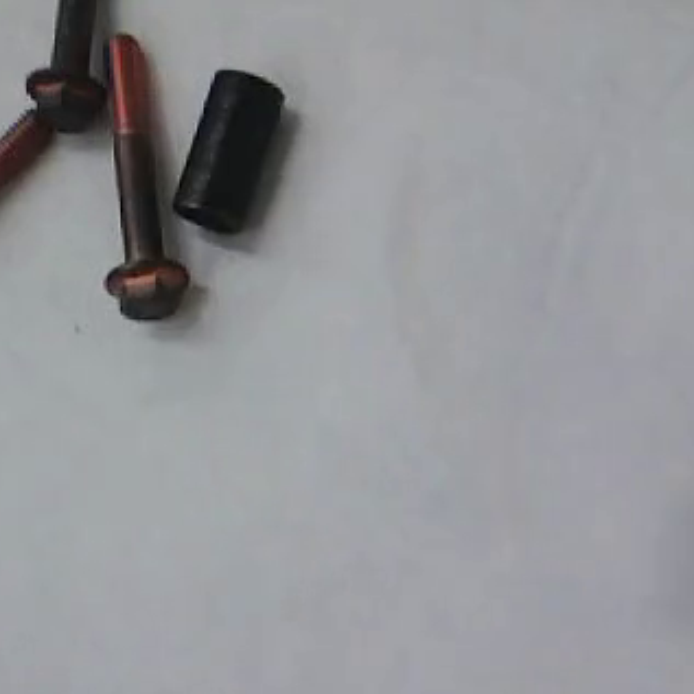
Operator: Can I get the width of the sleeve? No need to be exact. Answer in a sentence.
Robot: The span of the sleeve from edge to edge is 15 millimetres.
Operator: What is the depth value of the sleeve? No need to be exact. Answer in a sentence.
Robot: The distance from the camera to the sleeve is 216 millimetres.
Operator: How much does the sleeve measure along its longest side? No need to be exact. Answer in a sentence.
Robot: The estimate for the length of the sleeve is 32 millimetres.
